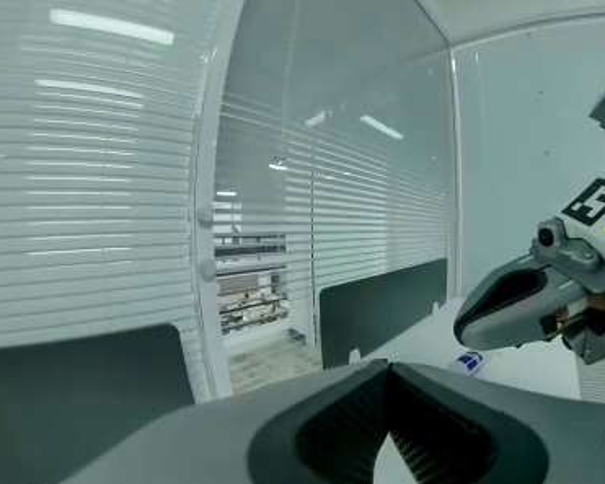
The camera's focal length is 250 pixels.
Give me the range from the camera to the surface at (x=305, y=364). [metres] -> 0.586 metres
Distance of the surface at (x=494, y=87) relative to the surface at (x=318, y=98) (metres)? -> 1.069 metres
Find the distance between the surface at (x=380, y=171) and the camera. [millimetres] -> 748 millimetres
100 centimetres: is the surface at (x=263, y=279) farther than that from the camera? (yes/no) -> no
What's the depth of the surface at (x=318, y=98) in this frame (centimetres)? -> 59.7 centimetres
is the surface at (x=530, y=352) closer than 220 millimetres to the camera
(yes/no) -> no
